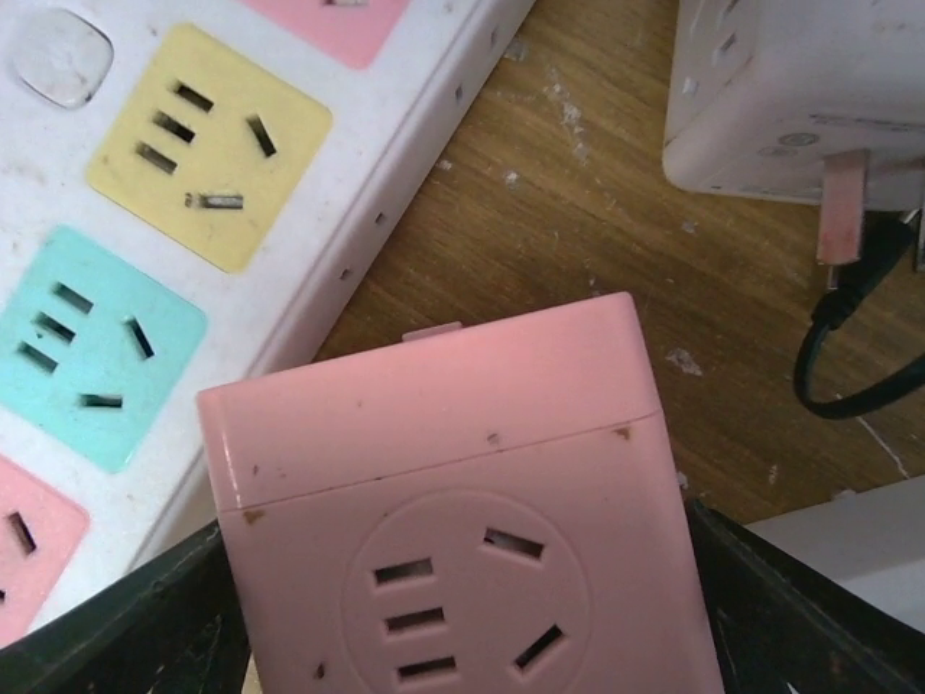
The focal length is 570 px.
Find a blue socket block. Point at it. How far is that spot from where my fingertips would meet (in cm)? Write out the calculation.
Where the fingertips would meet: at (467, 543), depth: about 9.6 cm
Blue socket block: at (97, 340), depth: about 10.1 cm
Ahead = object depth - fingertip depth = 10.1 - 9.6 = 0.5 cm
Right of the fingertips: about -6.7 cm
Down from the fingertips: about -3.4 cm
Distance = sqrt(ahead^2 + right^2 + down^2) = sqrt(0.5^2 + (-6.7)^2 + (-3.4)^2) = 7.5 cm
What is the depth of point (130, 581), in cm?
6.6
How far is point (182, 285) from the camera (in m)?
0.101
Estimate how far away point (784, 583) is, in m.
0.064
